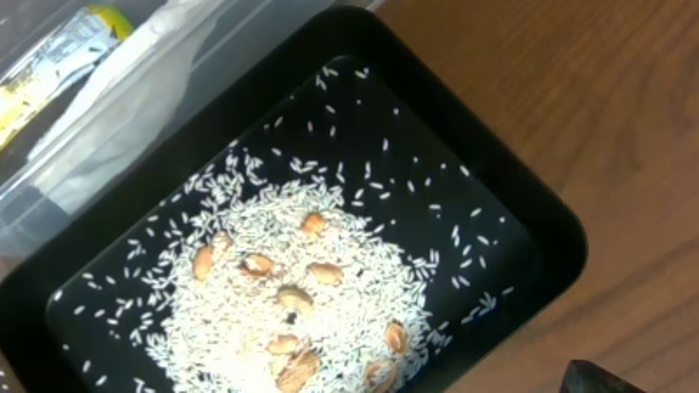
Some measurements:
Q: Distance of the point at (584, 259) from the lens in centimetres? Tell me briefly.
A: 29.0 centimetres.
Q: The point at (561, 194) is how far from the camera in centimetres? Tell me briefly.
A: Roughly 32.5 centimetres from the viewpoint.
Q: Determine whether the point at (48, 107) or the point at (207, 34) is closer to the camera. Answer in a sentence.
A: The nearer one is the point at (207, 34).
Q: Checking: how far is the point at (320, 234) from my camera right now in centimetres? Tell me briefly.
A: 32.1 centimetres.
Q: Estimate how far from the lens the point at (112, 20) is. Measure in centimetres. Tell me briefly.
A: Close to 32.7 centimetres.
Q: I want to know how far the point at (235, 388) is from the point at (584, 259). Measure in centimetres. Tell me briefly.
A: roughly 19.1 centimetres
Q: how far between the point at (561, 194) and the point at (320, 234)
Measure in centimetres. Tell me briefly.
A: About 13.2 centimetres apart.
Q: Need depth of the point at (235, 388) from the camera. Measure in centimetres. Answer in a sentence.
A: It's 30.6 centimetres away.
